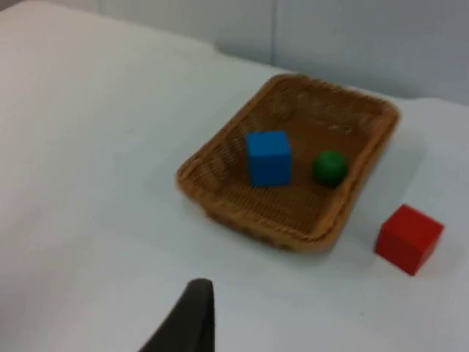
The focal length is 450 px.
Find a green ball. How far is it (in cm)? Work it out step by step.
Location: (330, 167)
Edge pixels: (326, 185), (333, 152)
Span in pixels = sqrt((333 - 326)^2 + (185 - 152)^2) = 34 px
Actual span ≈ 4.3 cm
Depth = focal length * actual span / span in pixels = 450 * 4.3 / 34 = 56.9 cm
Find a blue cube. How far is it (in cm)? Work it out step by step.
Location: (268, 157)
Edge pixels: (268, 131), (268, 185)
Span in pixels = 185 - 131 = 54 px
Actual span ≈ 6.8 cm
Depth = focal length * actual span / span in pixels = 450 * 6.8 / 54 = 56.7 cm
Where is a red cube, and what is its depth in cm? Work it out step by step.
Location: (408, 239)
Edge pixels: (391, 263), (423, 214)
Span in pixels = sqrt((423 - 391)^2 + (263 - 214)^2) = 59 px
Actual span ≈ 6.3 cm
Depth = focal length * actual span / span in pixels = 450 * 6.3 / 59 = 48.1 cm
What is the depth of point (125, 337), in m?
0.44
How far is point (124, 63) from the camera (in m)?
0.82
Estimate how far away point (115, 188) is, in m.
0.59
